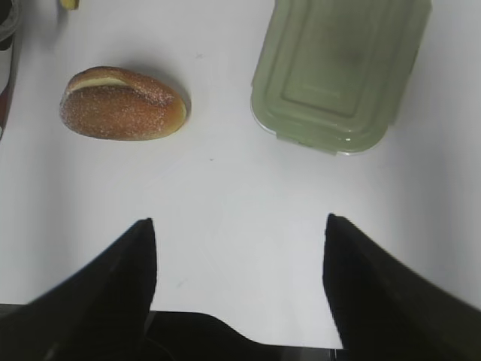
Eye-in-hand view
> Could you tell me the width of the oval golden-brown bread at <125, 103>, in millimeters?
Roughly 59 mm.
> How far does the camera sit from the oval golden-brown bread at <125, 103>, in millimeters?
Roughly 303 mm.
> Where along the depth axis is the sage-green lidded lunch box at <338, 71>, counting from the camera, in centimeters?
Roughly 25.9 cm.
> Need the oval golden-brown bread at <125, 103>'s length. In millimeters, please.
Roughly 107 mm.
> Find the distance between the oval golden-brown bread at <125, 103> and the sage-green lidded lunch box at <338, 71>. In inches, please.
Roughly 6.7 in.
